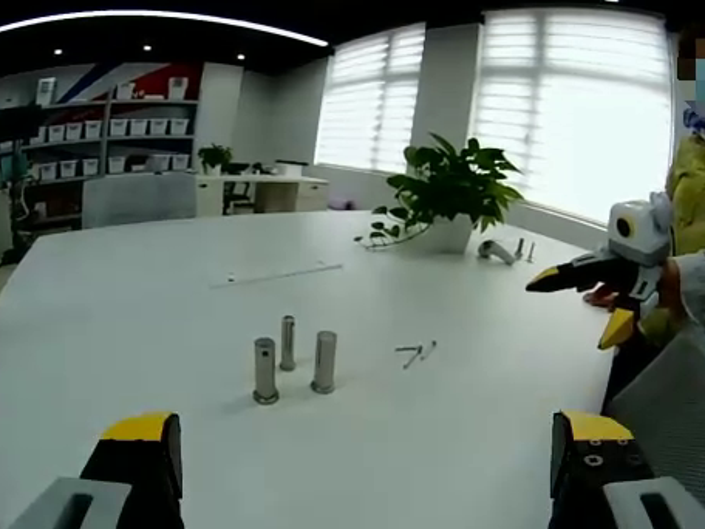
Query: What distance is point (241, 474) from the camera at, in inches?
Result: Approx. 8.0 in.
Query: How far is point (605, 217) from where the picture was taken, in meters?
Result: Approx. 1.797 m.
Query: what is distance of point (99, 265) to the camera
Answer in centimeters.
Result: Approx. 54.3 cm.
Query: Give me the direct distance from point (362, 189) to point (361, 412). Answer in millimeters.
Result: Approx. 3483 mm.
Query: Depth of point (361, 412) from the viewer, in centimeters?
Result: Approx. 29.5 cm.
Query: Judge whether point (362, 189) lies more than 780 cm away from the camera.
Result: No.
